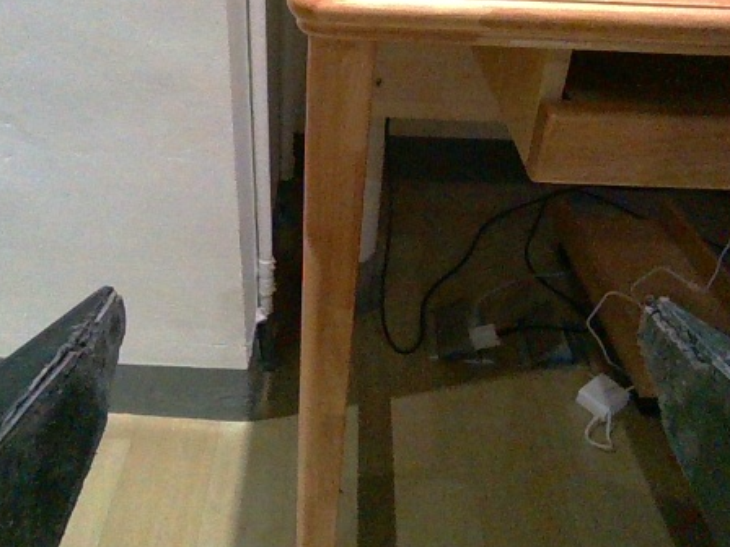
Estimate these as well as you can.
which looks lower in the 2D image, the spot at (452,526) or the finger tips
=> the spot at (452,526)
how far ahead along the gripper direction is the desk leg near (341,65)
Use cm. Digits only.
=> 27
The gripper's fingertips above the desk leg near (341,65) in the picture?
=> no
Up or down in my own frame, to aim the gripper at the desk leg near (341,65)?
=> down
